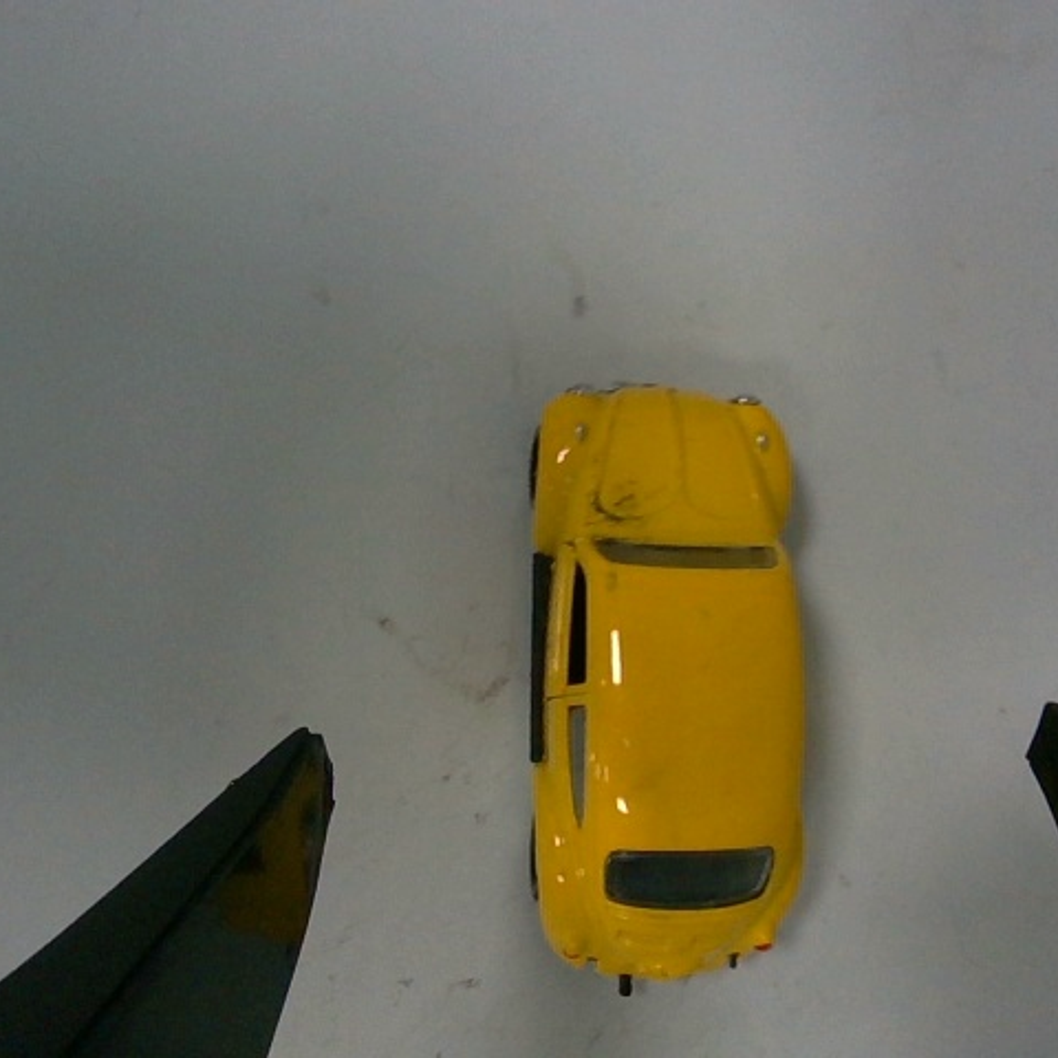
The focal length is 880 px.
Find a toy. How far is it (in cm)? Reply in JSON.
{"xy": [668, 649], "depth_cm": 13.5}
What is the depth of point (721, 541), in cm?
14.7
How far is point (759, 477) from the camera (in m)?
0.15
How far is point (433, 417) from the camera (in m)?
0.17
